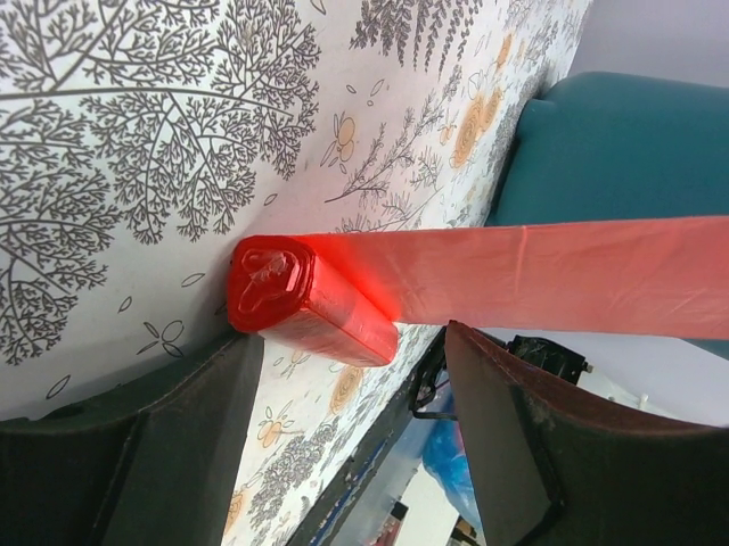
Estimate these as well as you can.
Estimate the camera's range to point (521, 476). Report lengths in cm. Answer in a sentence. The camera's distance to point (521, 476) comes out to 8.3 cm.
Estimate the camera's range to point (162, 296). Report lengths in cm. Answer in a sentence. The camera's distance to point (162, 296) comes out to 11.0 cm.
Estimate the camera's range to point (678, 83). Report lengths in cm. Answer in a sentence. The camera's distance to point (678, 83) comes out to 37.1 cm.
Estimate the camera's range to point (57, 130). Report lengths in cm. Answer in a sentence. The camera's distance to point (57, 130) comes out to 7.4 cm.
